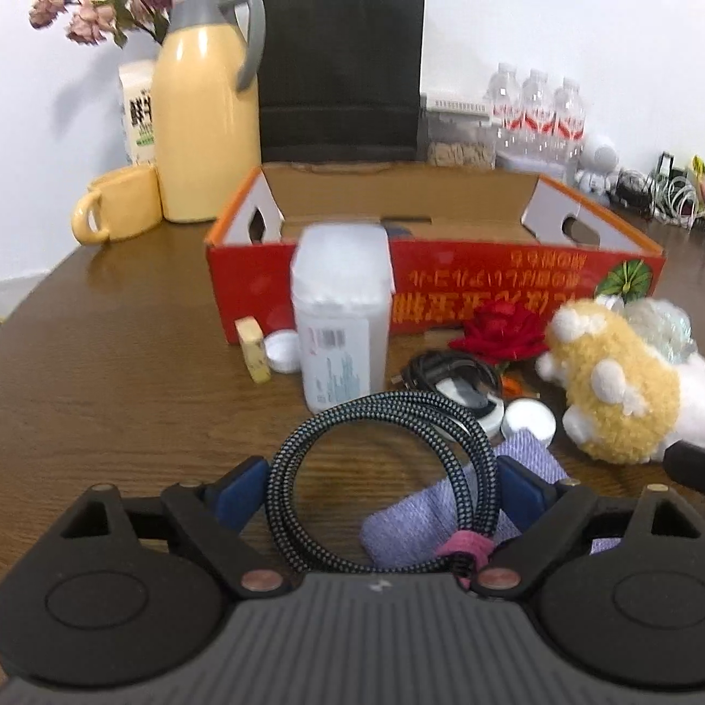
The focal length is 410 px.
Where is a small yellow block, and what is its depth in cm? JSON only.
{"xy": [254, 352], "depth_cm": 21.4}
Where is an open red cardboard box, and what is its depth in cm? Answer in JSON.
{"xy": [437, 282], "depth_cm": 24.2}
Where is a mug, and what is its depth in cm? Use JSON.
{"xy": [118, 203], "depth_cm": 38.6}
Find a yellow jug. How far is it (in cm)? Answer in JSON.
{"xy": [205, 124], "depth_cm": 37.4}
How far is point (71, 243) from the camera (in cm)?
66.7
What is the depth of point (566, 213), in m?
0.380
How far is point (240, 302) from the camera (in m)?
0.233
